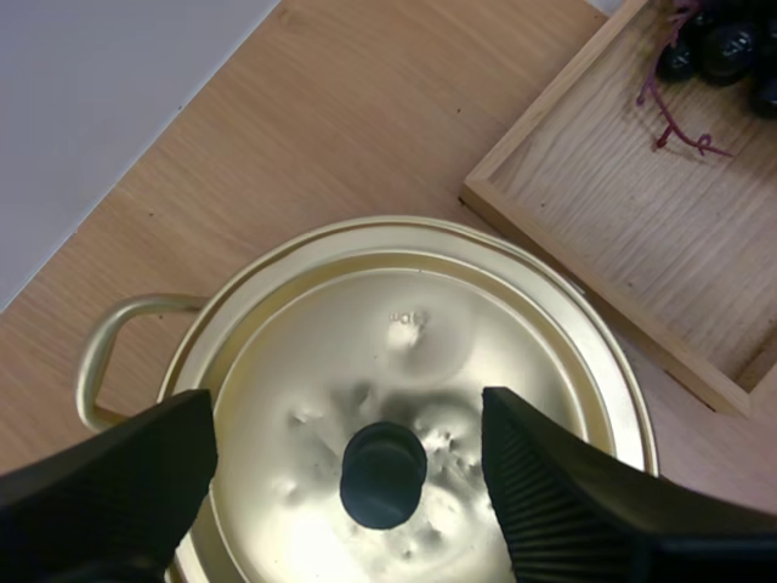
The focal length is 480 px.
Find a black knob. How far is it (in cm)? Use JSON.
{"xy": [383, 474], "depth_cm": 13.2}
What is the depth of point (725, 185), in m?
0.223
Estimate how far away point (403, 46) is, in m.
0.252
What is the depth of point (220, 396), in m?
0.171
